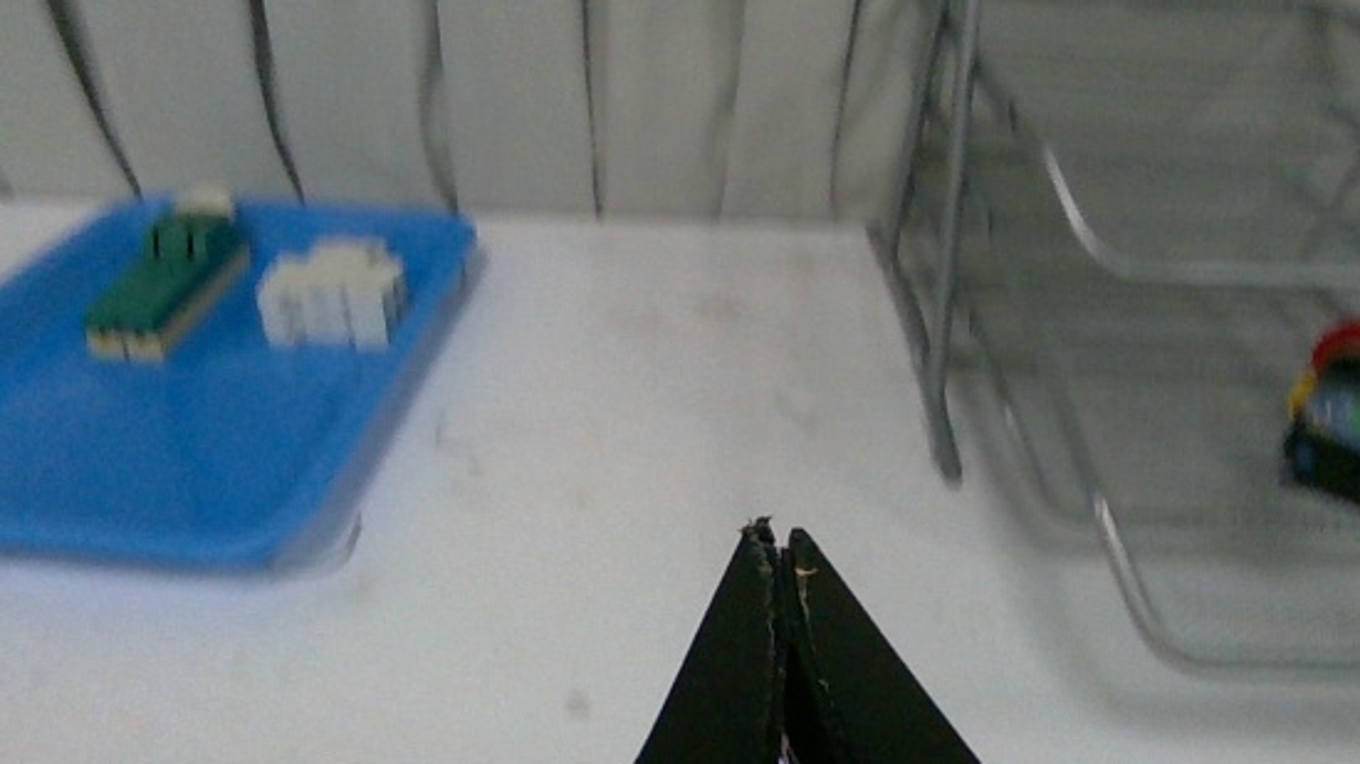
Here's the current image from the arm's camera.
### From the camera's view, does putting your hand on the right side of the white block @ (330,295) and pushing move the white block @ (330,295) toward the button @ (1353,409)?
no

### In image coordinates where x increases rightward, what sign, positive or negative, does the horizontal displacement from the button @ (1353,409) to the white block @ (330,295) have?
negative

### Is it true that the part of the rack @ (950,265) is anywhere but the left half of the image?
yes

